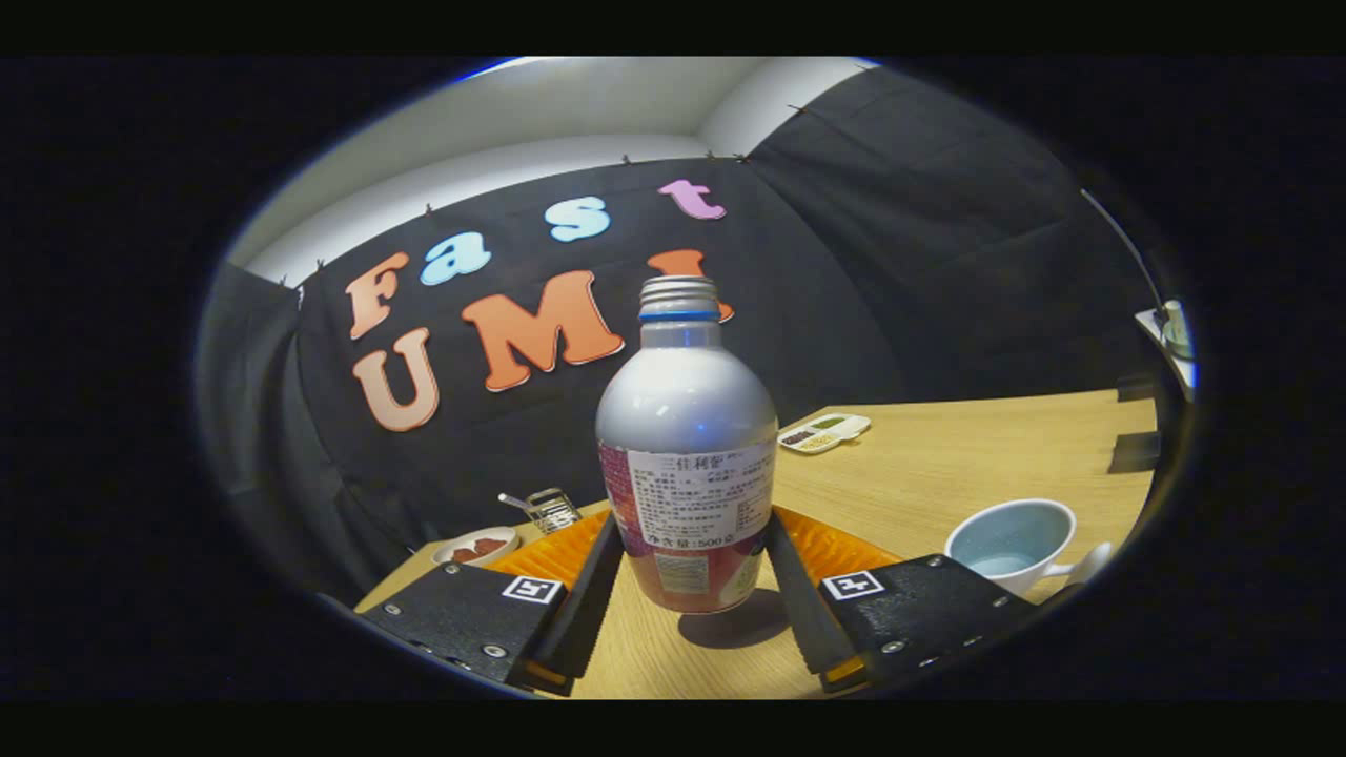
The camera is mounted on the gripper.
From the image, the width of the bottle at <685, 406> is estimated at 6 cm.
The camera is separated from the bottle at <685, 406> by 10 cm.
